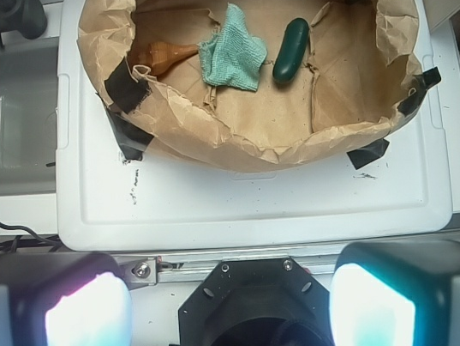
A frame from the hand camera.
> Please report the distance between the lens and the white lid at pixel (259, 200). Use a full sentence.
Looking through the camera, the white lid at pixel (259, 200) is about 28.7 centimeters away.
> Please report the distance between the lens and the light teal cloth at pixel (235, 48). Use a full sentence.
Looking through the camera, the light teal cloth at pixel (235, 48) is about 27.5 centimeters away.
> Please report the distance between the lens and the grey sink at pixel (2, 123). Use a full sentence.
Looking through the camera, the grey sink at pixel (2, 123) is about 35.1 centimeters away.
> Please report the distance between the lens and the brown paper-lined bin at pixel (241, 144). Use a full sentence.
Looking through the camera, the brown paper-lined bin at pixel (241, 144) is about 15.9 centimeters away.
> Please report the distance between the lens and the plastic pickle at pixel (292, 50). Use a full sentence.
Looking through the camera, the plastic pickle at pixel (292, 50) is about 27.7 centimeters away.
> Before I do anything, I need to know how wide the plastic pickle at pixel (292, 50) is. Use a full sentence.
The plastic pickle at pixel (292, 50) is roughly 2.4 centimeters across.
